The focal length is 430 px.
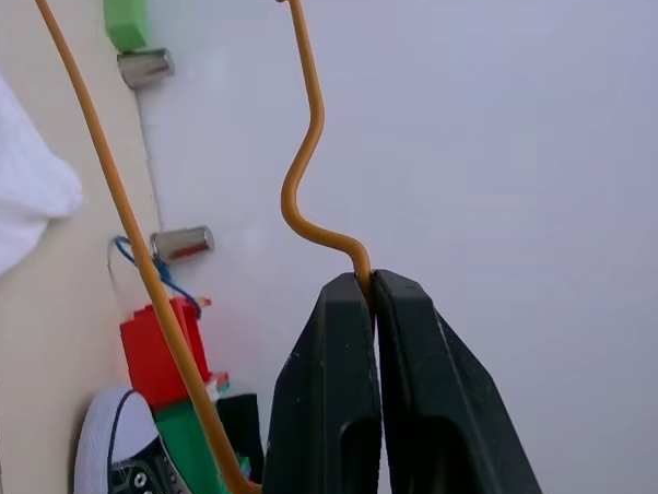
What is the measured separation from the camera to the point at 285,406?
0.06 metres

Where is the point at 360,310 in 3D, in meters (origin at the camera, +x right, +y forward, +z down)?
(0.005, 0.076, 0.011)

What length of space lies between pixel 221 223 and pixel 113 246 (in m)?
0.20

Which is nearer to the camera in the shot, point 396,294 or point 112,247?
point 396,294

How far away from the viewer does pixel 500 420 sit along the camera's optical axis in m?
0.06

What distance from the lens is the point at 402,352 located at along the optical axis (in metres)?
0.07

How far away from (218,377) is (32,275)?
256 mm

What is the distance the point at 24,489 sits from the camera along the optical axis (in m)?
0.28

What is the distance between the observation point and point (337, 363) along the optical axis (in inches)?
2.53

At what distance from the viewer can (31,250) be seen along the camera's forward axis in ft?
1.12

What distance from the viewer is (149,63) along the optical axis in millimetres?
667

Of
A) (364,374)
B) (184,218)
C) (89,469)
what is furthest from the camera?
(184,218)

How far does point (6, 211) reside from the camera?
300mm

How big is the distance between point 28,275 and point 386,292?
13.85 inches

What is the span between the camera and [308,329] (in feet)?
0.25

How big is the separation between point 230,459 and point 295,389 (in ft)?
0.12

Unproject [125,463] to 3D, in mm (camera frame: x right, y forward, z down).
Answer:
(-162, 335, 173)

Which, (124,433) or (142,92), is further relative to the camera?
(142,92)

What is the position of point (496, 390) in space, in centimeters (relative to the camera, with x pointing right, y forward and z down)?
(2.5, 6.5, 2.2)

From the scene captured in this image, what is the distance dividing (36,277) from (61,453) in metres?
0.14

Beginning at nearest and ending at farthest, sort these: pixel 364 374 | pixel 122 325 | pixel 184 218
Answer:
pixel 364 374 < pixel 122 325 < pixel 184 218

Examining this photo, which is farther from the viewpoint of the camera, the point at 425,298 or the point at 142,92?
the point at 142,92

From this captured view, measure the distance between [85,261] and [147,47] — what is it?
44.9 centimetres
